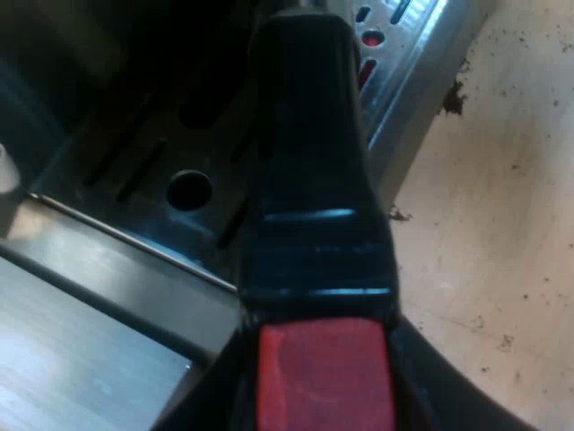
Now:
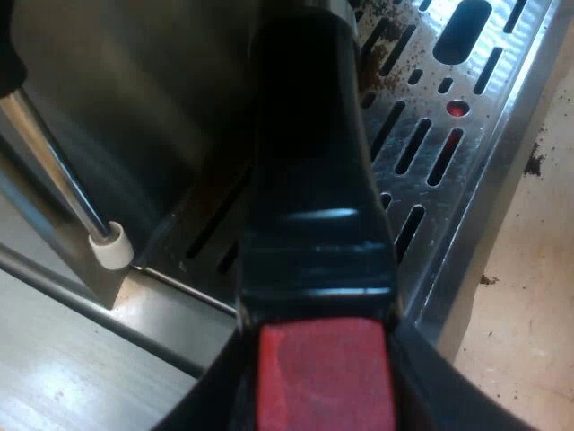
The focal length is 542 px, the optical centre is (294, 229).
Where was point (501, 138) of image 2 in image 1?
[414, 71]
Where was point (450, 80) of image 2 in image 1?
[367, 9]
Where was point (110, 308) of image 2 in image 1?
[6, 237]
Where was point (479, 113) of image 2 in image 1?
[393, 44]
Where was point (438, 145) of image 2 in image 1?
hidden
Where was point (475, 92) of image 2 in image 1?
[391, 21]
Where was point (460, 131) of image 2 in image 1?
[373, 62]
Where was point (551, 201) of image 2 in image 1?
[469, 141]
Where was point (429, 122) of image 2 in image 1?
hidden
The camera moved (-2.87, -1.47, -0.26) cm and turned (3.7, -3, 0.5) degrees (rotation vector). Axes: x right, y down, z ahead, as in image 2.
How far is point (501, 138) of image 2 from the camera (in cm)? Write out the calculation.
In image 1: (414, 71)
Lens distortion: small
Without the rotation = (414, 71) rotated by (-3.7, 3, -0.5) degrees = (441, 105)
Disparity in x = 441 - 501 = -60 px
Pixels from centre = 441 - 294 = 147 px
Depth = (focal length * move right - pixels from centre * move ahead) / disparity = (542 * (-2.87) - 147 * (-0.26)) / (-60) = (-1555.54 - (-38.22)) / (-60) = -1517.32 / (-60) = 25.3 cm
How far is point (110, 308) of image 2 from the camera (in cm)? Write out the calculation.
In image 1: (6, 237)
Lens distortion: small
Without the rotation = (6, 237) rotated by (-3.7, 3, -0.5) degrees = (41, 274)
Disparity in x = 41 - 110 = -69 px
Pixels from centre = 41 - 294 = -253 px
Depth = (focal length * move right - pixels from centre * move ahead) / disparity = (542 * (-2.87) - (-253) * (-0.26)) / (-69) = (-1555.54 - 65.78) / (-69) = -1621.32 / (-69) = 23.5 cm
